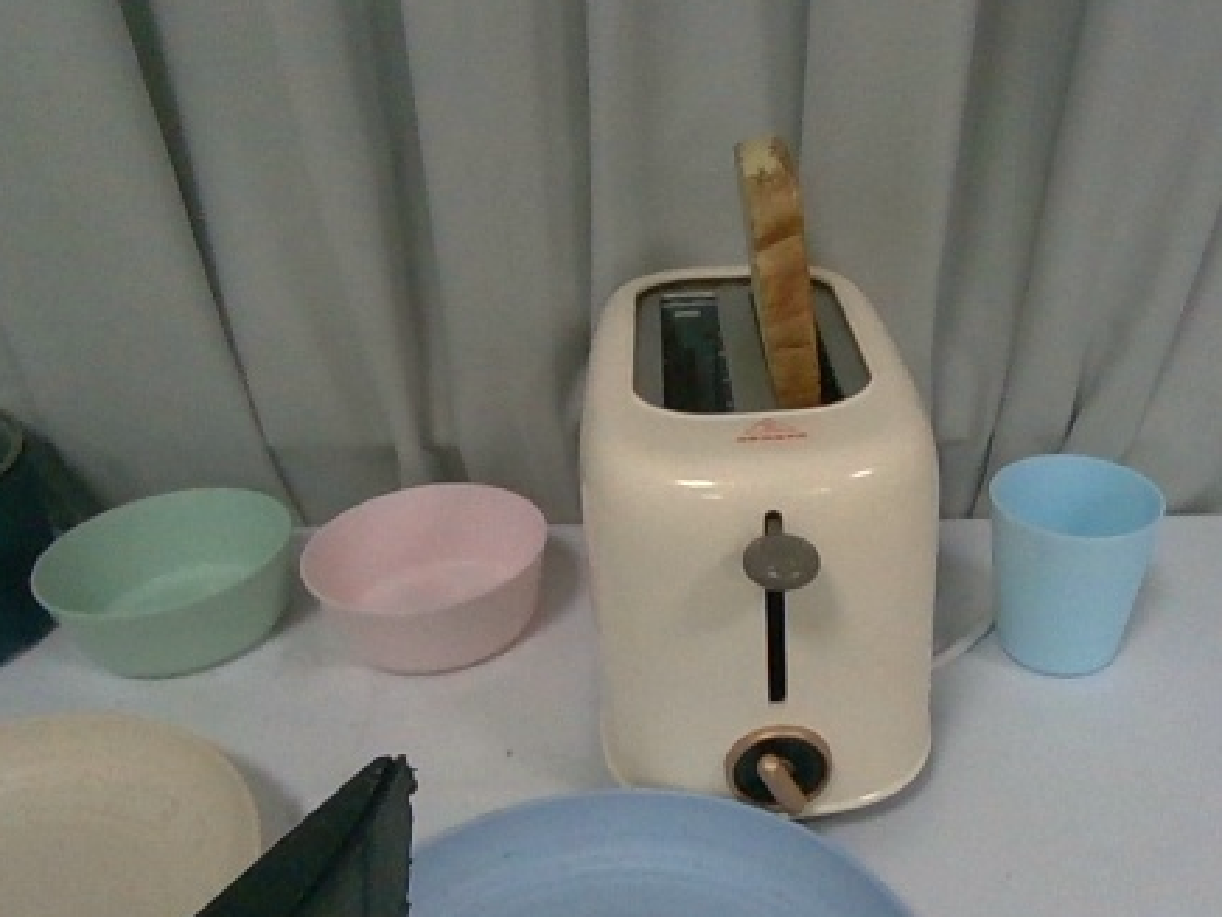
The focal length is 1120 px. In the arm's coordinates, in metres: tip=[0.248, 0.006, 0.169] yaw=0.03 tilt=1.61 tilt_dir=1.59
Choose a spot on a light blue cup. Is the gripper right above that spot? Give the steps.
Light blue cup: pixel (1072, 548)
Going straight down, the gripper lands: below the picture
Error right in the picture ≈ 0.131 m
Error up in the picture ≈ 0.333 m
Picture right, in the arm's axes = (cos(yaw), sin(yaw)) = (cos(0.03), sin(0.03)) = (1.000, 0.030)
Picture up, in the arm's axes = (-sin(yaw), cos(yaw)) = (-0.030, 1.000)
Move = error right × picture right + error up × picture up = 0.131 × (1.000, 0.030) + 0.333 × (-0.030, 1.000) = (0.121, 0.337) m
Goal = tip + move = (0.248, 0.006) + (0.121, 0.337) = (0.369, 0.343) m
Distance to move = √(0.121² + 0.337²) = 0.358 m
Lined up (within 0.02 m)? 0.358 ≥ 0.02, so no
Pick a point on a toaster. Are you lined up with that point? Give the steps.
Toaster: pixel (760, 539)
Going straight down, the gripper lands: below the picture
Error right in the picture ≈ -0.002 m
Error up in the picture ≈ 0.230 m
Picture right, in the arm's axes = (cos(yaw), sin(yaw)) = (cos(0.03), sin(0.03)) = (1.000, 0.030)
Picture up, in the arm's axes = (-sin(yaw), cos(yaw)) = (-0.030, 1.000)
Move = error right × picture right + error up × picture up = -0.002 × (1.000, 0.030) + 0.230 × (-0.030, 1.000) = (-0.009, 0.230) m
Goal = tip + move = (0.248, 0.006) + (-0.009, 0.230) = (0.239, 0.236) m
Distance to move = √((-0.009)² + 0.230²) = 0.230 m
Lined up (within 0.02 m)? 0.230 ≥ 0.02, so no
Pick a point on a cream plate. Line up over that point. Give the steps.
Cream plate: pixel (23, 856)
Going straight down, the gripper lands: below the picture
Error right in the picture ≈ -0.288 m
Error up in the picture ≈ 0.238 m
Picture right, in the arm's axes = (cos(yaw), sin(yaw)) = (cos(0.03), sin(0.03)) = (1.000, 0.030)
Picture up, in the arm's axes = (-sin(yaw), cos(yaw)) = (-0.030, 1.000)
Move = error right × picture right + error up × picture up = -0.288 × (1.000, 0.030) + 0.238 × (-0.030, 1.000) = (-0.295, 0.229) m
Goal = tip + move = (0.248, 0.006) + (-0.295, 0.229) = (-0.047, 0.235) m
Distance to move = √((-0.295)² + 0.229²) = 0.373 m
Lined up before the move (within 0.02 m)? 0.373 ≥ 0.02, so no
